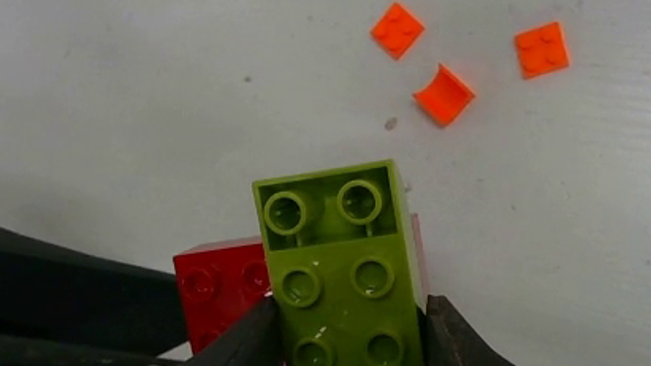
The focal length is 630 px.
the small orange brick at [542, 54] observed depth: 22.0 centimetres
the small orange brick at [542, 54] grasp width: 1.6 centimetres
